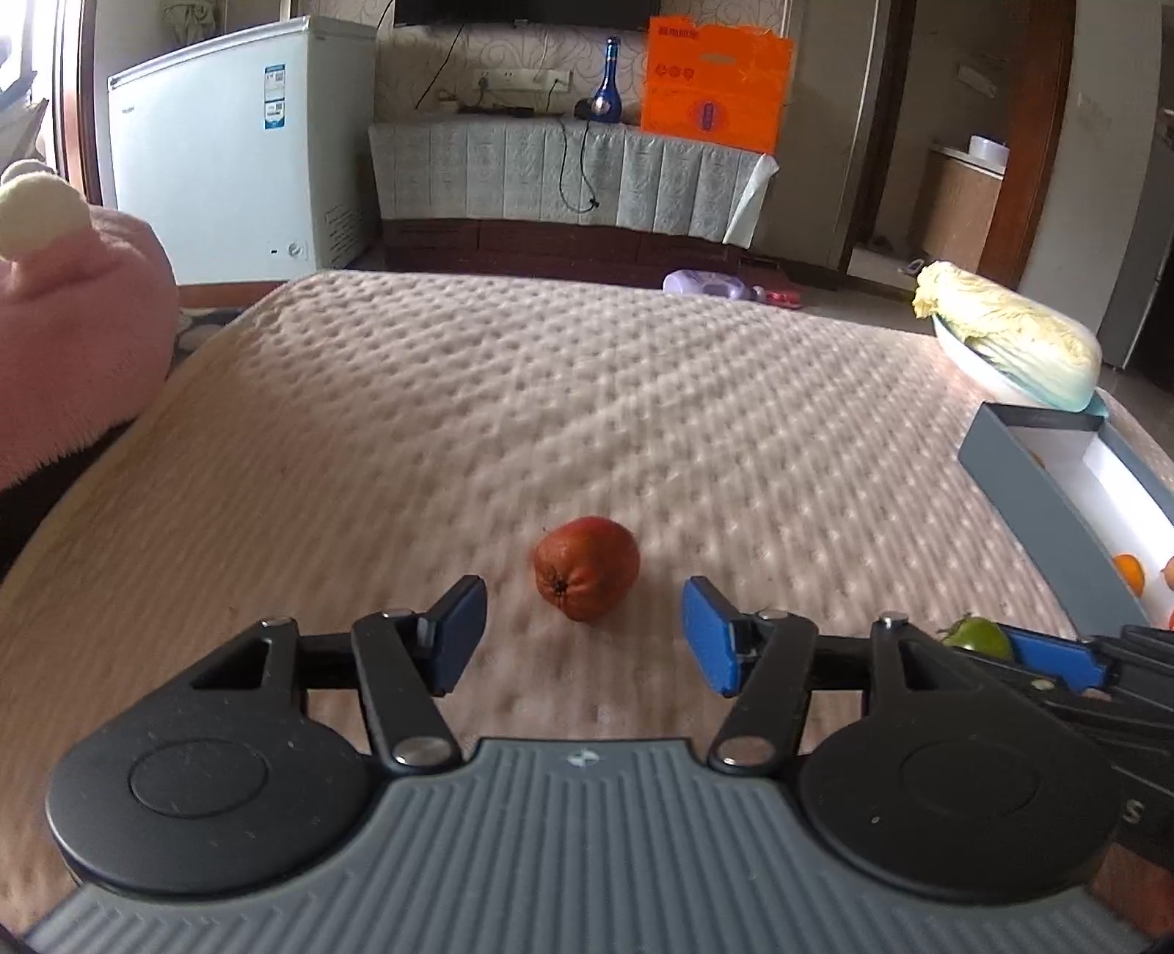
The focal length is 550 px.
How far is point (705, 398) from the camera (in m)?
0.302
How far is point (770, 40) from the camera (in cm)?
110.0
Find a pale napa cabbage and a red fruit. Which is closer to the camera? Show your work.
Pale napa cabbage: at (1041, 349), depth ≈ 33.2 cm
Red fruit: at (588, 561), depth ≈ 17.1 cm
Depths: 17.1 < 33.2
Answer: red fruit
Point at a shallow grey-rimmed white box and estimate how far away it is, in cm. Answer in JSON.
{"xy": [1049, 508], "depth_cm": 20.4}
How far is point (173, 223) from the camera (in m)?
1.240
